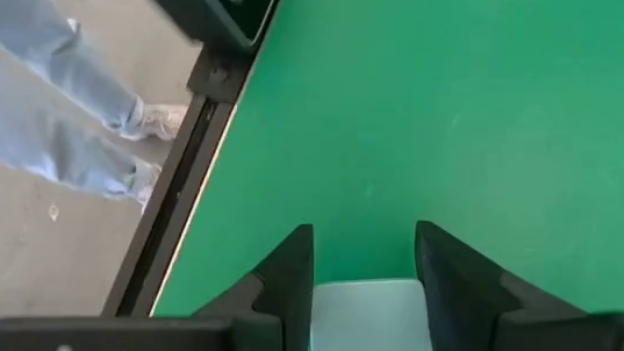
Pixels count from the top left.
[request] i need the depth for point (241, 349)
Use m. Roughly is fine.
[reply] 0.04 m
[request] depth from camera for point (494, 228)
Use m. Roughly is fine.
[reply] 0.12 m
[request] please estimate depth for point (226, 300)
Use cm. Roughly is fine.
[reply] 6 cm
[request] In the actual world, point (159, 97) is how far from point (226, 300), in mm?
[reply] 1209 mm
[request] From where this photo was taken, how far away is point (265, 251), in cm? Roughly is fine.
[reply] 14 cm
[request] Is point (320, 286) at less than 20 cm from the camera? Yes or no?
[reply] yes
